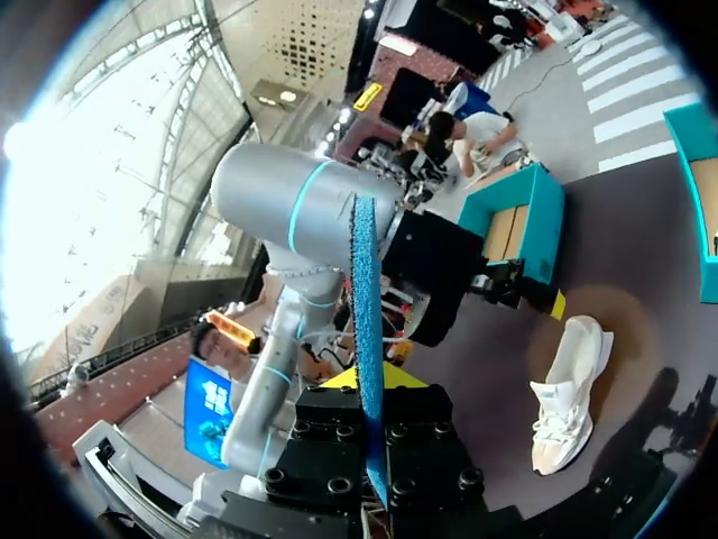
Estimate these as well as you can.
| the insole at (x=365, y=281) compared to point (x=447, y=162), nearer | The insole at (x=365, y=281) |
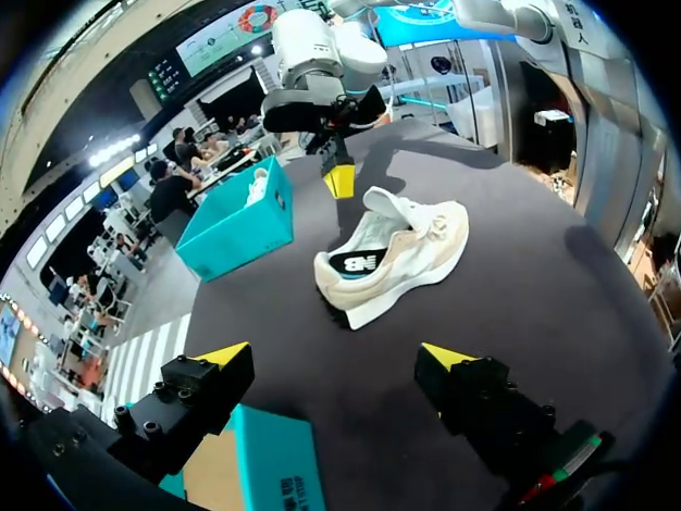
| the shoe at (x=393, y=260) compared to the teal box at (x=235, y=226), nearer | The shoe |
